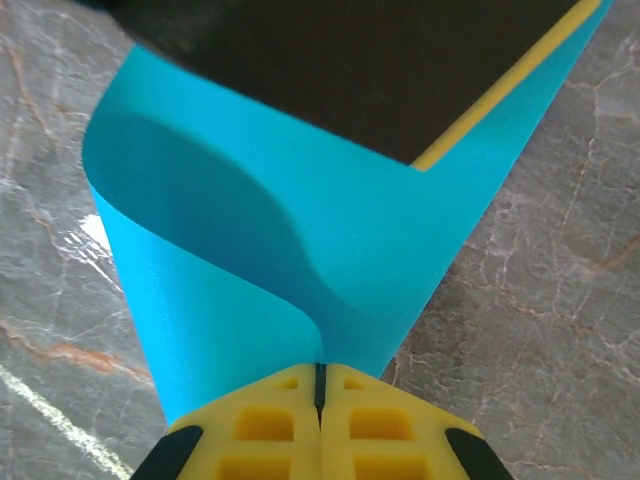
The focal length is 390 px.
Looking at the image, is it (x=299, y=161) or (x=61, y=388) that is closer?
(x=299, y=161)

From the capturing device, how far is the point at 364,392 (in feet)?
0.248

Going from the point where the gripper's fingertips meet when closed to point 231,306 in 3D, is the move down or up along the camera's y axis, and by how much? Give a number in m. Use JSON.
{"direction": "up", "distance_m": 0.018}

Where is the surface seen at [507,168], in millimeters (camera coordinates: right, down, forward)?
(45, -17, 94)

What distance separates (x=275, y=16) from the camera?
3.0 cm

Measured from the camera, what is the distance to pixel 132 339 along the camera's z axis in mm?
111

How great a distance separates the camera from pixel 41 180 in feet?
0.354

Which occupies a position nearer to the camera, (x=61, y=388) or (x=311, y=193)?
(x=311, y=193)

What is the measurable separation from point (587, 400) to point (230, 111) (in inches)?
4.55

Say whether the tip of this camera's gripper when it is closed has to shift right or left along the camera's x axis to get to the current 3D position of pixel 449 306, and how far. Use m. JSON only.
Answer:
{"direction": "right", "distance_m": 0.032}

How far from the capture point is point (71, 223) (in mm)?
109

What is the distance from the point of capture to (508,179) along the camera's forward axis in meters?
0.095

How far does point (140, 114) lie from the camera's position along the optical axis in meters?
0.092

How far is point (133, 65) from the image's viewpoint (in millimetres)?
97

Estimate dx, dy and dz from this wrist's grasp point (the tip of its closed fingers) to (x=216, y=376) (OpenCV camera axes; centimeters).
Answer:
(-2.7, 0.0, 0.4)

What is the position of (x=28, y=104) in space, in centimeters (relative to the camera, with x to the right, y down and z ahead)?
(-8.0, -3.6, 10.5)

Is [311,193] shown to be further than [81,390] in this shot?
No

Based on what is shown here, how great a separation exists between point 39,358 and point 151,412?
37 millimetres

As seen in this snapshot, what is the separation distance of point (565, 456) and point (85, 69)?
0.537 ft

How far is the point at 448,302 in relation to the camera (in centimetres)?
10.1

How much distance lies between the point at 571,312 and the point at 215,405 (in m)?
0.087

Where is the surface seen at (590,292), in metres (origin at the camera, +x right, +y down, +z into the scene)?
(0.067, 0.014, 0.097)

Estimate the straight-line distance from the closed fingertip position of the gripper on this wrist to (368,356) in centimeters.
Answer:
1.3

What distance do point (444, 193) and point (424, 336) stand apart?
38 millimetres

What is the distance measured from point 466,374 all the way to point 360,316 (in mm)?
34
